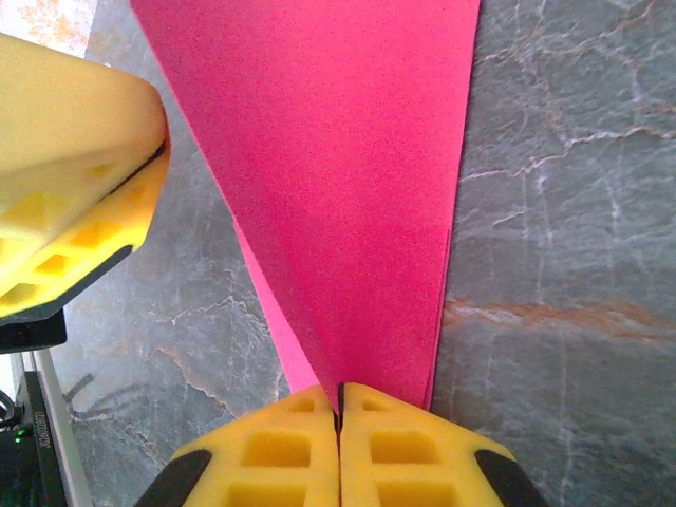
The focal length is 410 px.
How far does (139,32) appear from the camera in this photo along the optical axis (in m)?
0.31

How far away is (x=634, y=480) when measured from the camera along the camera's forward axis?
0.204 ft

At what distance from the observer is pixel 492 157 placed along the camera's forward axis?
0.09 m

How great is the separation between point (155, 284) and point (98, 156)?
14.3cm

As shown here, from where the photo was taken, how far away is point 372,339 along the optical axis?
97mm

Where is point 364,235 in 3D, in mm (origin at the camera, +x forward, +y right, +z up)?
(103, 6, 4)

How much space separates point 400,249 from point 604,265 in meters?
0.04

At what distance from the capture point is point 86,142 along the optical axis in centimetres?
7.6

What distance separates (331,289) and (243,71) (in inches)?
3.12

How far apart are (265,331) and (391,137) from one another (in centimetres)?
7.4

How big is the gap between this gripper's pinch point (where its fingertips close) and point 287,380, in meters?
0.03

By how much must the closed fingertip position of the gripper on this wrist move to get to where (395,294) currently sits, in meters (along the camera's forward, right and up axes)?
(0.003, 0.012, 0.025)

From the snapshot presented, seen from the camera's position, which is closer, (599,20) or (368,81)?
(599,20)

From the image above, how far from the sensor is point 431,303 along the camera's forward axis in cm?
9.1

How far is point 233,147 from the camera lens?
0.13 meters

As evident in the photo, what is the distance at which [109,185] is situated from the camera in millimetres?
85

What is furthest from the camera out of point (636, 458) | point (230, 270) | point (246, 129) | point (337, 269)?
point (230, 270)

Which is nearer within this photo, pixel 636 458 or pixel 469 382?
pixel 636 458

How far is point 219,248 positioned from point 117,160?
0.09 meters

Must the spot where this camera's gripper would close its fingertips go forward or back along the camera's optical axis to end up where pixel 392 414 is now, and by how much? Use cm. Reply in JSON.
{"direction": "back", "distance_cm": 1.8}

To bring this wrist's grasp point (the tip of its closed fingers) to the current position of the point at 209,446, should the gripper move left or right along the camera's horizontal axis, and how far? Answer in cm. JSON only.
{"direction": "left", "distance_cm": 2.2}

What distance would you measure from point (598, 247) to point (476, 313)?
25 mm

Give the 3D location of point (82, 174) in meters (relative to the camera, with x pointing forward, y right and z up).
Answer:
(0.078, -0.050, 0.014)

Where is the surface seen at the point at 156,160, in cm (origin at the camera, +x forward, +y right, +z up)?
(8.8, -4.0, 1.9)

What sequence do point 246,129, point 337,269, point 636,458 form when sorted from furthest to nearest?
point 246,129
point 337,269
point 636,458

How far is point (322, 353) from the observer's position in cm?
10.1

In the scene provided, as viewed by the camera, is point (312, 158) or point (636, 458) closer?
point (636, 458)
